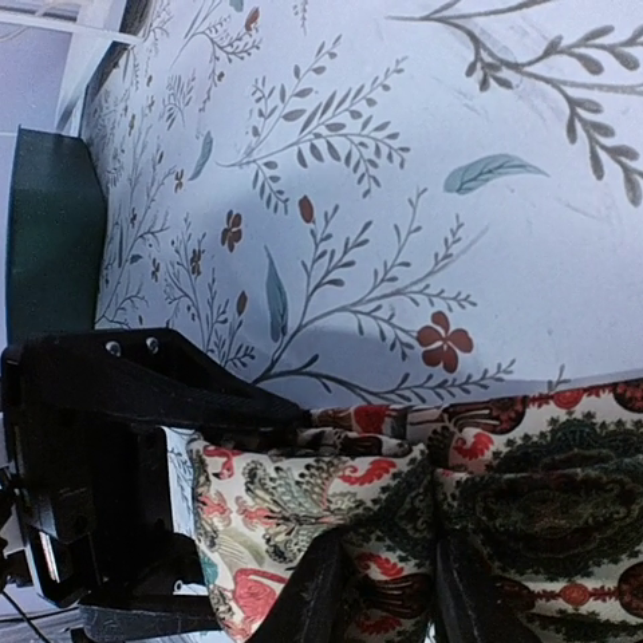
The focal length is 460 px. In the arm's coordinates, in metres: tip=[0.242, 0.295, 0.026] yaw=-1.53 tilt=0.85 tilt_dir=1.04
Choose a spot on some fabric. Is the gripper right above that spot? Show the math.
Fabric: at (595, 497)
Going straight down, the gripper lands at: (437, 525)
Offset right in the picture ≈ 0.043 m
Offset up in the picture ≈ 0.021 m
Picture right, in the arm's axes = (cos(yaw), sin(yaw)) = (cos(-1.53), sin(-1.53)) = (0.041, -0.999)
Picture up, in the arm's axes = (-sin(yaw), cos(yaw)) = (0.999, 0.041)
Move = offset right × picture right + offset up × picture up = 0.043 × (0.041, -0.999) + 0.021 × (0.999, 0.041) = (0.023, -0.042) m
New position = tip + move = (0.242, 0.295) + (0.023, -0.042) = (0.265, 0.253) m
Distance to move = √(0.023² + (-0.042)²) = 0.048 m
Lined up (within 0.02 m)? 0.048 ≥ 0.02, so no
